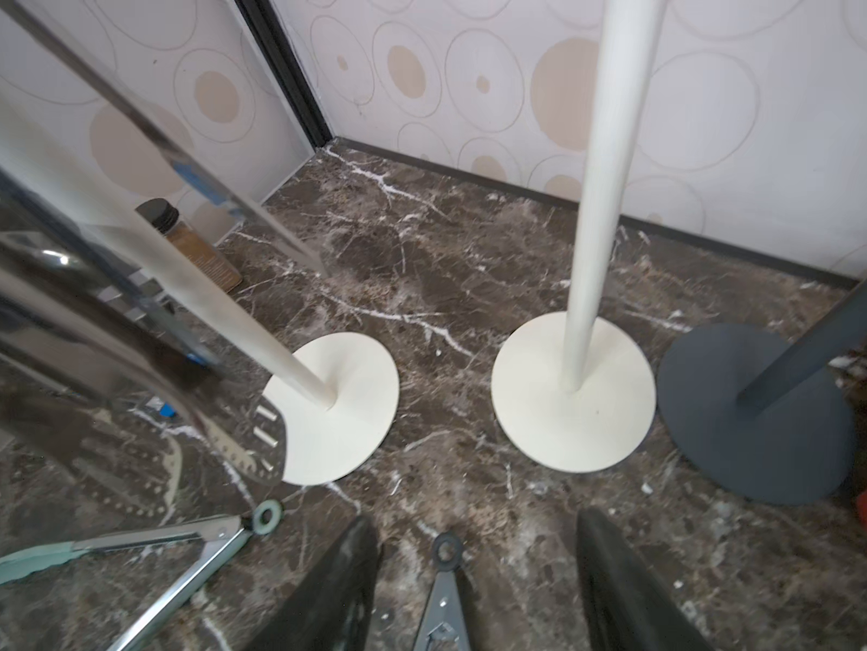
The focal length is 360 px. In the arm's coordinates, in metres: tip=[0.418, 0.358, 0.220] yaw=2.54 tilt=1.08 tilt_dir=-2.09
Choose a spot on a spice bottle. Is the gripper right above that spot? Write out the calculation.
Spice bottle: at (157, 211)
Going straight down, the gripper lands at: (518, 571)
Error right in the picture ≈ -0.336 m
Error up in the picture ≈ 0.275 m
Picture right, in the arm's axes = (cos(yaw), sin(yaw)) = (cos(2.54), sin(2.54)) = (-0.824, 0.566)
Picture up, in the arm's axes = (-sin(yaw), cos(yaw)) = (-0.566, -0.824)
Move = error right * picture right + error up * picture up = -0.336 * (-0.824, 0.566) + 0.275 * (-0.566, -0.824) = (0.121, -0.417) m
New position = tip + move = (0.418, 0.358) + (0.121, -0.417) = (0.539, -0.059) m
Distance to move = sqrt(0.121^2 + (-0.417)^2) = 0.434 m
Lined up (within 0.02 m)? 0.434 >= 0.02, so no
